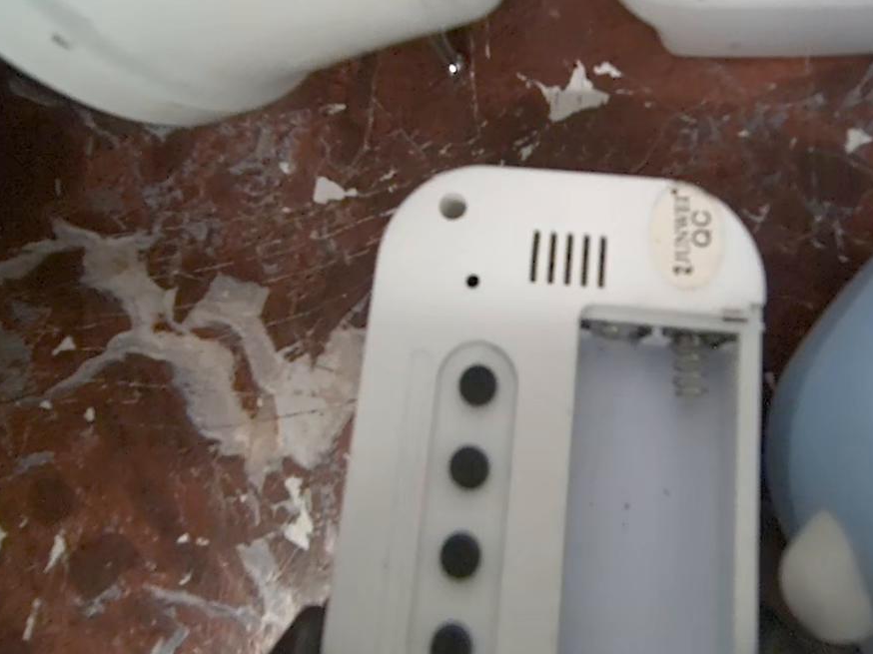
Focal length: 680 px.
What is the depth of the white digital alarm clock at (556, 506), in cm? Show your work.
True size ≈ 5.3 cm
Endpoints: (342, 506), (758, 506)
Size in pixels = 758 − 342 = 416 px
Distance = focal length × true size / size in pixels = 680 × 5.3 / 416 = 8.7 cm
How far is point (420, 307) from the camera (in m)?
0.093
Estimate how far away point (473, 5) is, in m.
0.088
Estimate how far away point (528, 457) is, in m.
0.086
